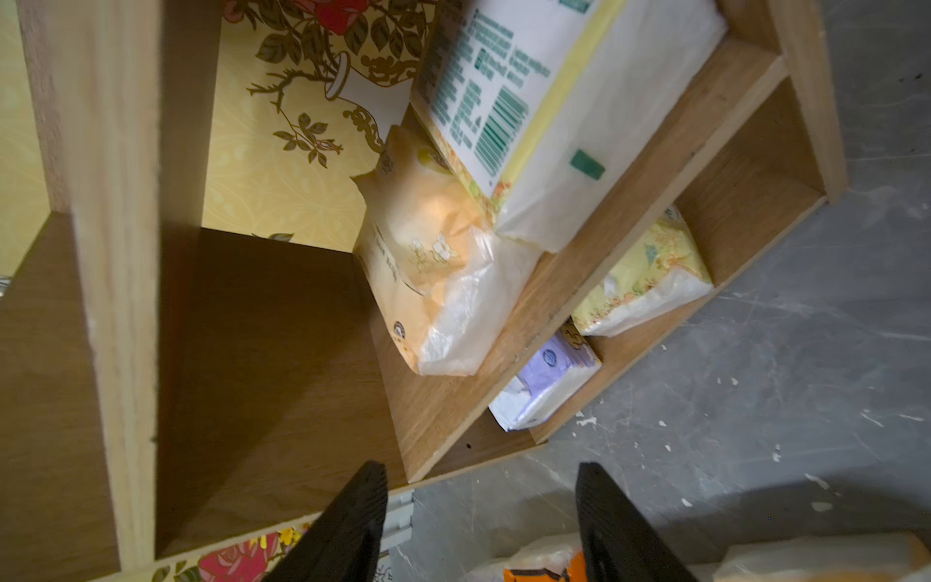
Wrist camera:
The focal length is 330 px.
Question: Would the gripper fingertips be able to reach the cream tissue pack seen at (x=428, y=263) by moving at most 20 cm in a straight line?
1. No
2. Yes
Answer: 2. Yes

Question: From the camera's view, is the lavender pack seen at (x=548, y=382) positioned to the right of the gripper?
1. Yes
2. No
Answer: 1. Yes

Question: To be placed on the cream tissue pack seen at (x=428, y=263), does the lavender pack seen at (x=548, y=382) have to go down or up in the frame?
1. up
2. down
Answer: 1. up

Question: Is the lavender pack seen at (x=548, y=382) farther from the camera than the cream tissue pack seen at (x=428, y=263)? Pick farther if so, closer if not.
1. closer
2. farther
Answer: 2. farther

